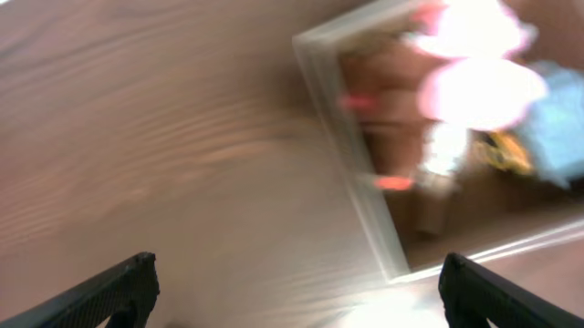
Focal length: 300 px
How far is the spot at pixel (298,182) from me, looking through this camera? 32.2 cm.
How far is the spot at pixel (117,306) from me, looking through this camera? 7.7 cm.
How far is the spot at pixel (399,298) from me, looking through this camera? 28.7 cm.
How far is the spot at pixel (36,94) from me, looking through this camera? 40.9 cm.
How far is the spot at pixel (152,98) from me, looking through this camera? 37.1 cm.
How far is the spot at pixel (140,136) from me, looking through this camera? 36.7 cm.
Can you tell how far the spot at pixel (294,215) is from the camera? 31.8 cm.
Checking: how far is the spot at pixel (298,182) from the spot at pixel (294,215)? 3.6 cm.
